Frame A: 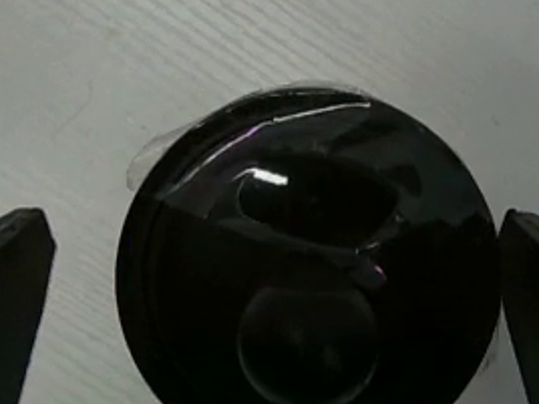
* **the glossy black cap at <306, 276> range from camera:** 12.0 centimeters
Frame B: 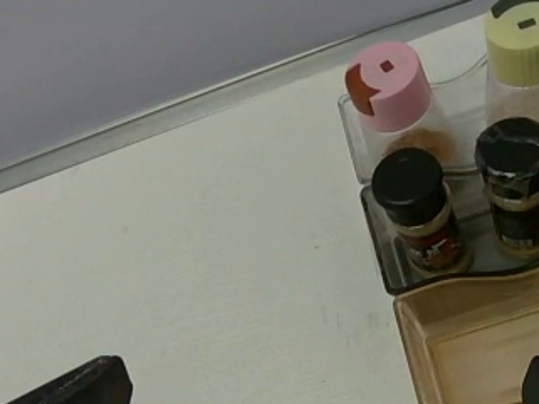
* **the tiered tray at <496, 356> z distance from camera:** 39.4 centimeters
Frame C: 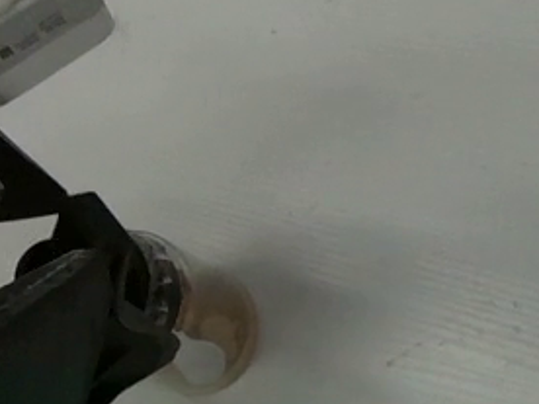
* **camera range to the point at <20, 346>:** 11.4 centimeters
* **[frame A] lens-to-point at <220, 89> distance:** 22.9 centimeters
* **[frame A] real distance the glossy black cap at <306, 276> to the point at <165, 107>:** 12.2 centimeters
